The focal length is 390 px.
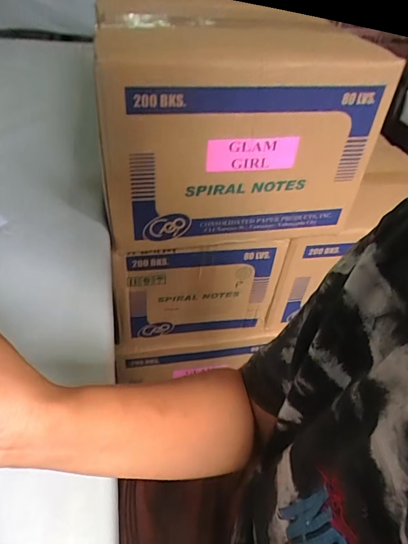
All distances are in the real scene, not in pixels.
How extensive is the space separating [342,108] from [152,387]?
18.60 inches

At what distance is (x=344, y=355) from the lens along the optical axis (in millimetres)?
253

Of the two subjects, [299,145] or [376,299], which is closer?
[376,299]

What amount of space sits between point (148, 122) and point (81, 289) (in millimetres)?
249

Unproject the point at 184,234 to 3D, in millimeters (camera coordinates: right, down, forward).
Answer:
(-32, -62, 644)

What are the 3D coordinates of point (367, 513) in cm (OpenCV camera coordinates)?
(8.8, 13.0, 21.3)

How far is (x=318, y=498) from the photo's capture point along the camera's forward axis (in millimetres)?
246

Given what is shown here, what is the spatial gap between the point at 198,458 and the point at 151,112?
0.401 metres

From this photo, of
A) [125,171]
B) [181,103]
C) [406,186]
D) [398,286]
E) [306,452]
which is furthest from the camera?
[406,186]

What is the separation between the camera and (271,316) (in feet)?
2.904

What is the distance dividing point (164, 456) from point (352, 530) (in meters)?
0.119

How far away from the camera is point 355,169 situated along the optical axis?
625mm

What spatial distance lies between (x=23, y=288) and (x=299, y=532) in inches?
18.04

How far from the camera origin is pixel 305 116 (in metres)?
0.544

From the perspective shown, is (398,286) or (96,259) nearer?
(398,286)

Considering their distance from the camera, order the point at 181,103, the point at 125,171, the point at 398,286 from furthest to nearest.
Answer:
1. the point at 125,171
2. the point at 181,103
3. the point at 398,286

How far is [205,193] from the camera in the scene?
596 millimetres

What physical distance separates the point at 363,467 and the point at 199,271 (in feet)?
1.776

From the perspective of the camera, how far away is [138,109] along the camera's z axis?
48.7 centimetres

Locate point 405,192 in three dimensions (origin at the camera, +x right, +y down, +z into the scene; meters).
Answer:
(0.468, -0.185, 0.909)

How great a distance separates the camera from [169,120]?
50.5 cm

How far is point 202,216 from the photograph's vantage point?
0.625 m

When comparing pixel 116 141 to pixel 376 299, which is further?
pixel 116 141
